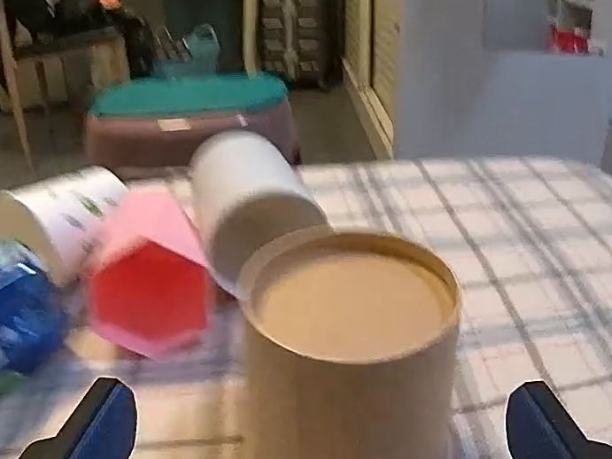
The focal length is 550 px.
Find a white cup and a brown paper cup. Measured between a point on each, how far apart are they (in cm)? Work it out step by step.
White cup: at (249, 196), depth ~ 28.2 cm
Brown paper cup: at (352, 320), depth ~ 17.1 cm
Offset across the image ~ 6.7 cm
Depth offset = 28.2 - 17.1 = 11.1 cm
Total distance = sqrt(offset across the image**2 + depth offset**2) = sqrt(6.7**2 + 11.1**2) = 13.0 cm
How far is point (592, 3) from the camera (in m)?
1.371
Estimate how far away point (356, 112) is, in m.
2.155
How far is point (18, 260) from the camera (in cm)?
23.9
